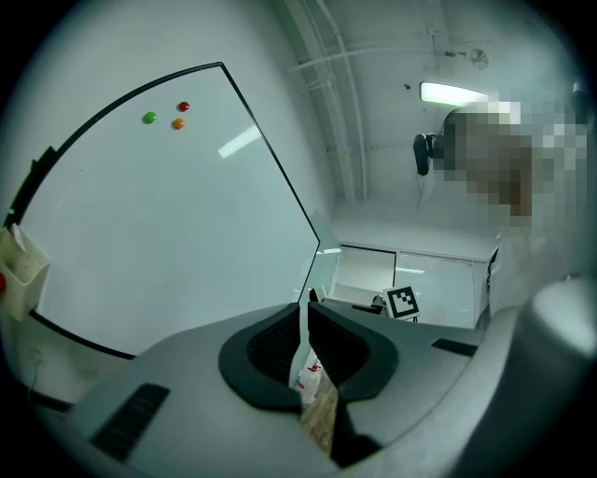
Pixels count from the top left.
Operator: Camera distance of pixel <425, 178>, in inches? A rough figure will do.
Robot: 69 in
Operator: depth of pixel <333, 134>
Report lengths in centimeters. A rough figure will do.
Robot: 192 cm
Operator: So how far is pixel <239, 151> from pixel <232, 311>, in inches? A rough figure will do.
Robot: 23 in
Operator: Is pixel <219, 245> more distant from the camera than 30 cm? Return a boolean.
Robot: True
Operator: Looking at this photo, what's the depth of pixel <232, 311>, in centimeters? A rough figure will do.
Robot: 47 cm
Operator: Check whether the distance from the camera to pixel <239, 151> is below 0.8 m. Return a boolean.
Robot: True
